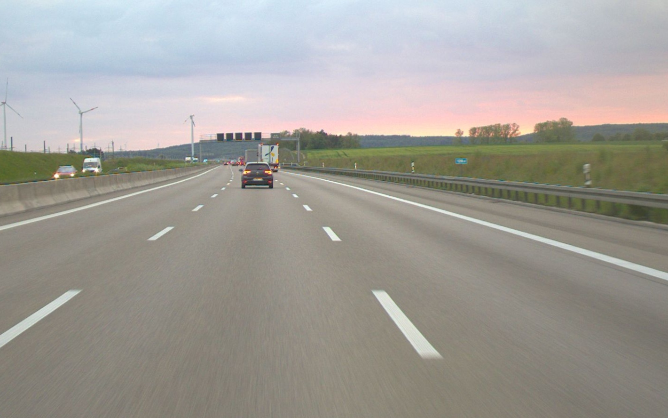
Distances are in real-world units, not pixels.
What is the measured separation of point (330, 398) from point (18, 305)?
7093 millimetres

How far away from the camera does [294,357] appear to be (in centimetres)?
1241

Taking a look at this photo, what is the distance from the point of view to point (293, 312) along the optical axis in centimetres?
1601

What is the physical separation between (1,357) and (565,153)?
196 ft

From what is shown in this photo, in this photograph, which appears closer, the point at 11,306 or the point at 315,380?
the point at 315,380

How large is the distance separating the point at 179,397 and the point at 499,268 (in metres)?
12.5

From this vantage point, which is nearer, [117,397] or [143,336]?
[117,397]

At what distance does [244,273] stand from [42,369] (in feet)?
30.8

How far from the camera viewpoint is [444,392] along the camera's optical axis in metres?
10.6

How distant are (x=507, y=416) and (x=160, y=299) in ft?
27.4

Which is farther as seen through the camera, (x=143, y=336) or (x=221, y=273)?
(x=221, y=273)

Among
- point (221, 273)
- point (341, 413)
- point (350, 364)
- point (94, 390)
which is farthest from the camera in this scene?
point (221, 273)

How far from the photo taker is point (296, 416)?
9.51m

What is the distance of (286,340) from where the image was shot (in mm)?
13489

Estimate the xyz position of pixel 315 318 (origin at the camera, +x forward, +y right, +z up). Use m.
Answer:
(15.40, -0.17, -1.04)

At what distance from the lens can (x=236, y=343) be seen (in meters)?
13.3

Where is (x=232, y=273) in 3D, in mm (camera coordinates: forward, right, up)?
(20979, -1320, -839)

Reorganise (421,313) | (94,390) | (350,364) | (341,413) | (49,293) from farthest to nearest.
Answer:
(49,293), (421,313), (350,364), (94,390), (341,413)

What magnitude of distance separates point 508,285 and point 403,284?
1.29m

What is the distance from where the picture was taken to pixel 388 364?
12070mm

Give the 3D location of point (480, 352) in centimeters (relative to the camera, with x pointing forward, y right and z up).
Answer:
(1272, 115, -112)

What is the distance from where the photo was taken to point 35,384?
10739mm

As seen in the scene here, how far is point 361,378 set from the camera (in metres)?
11.1
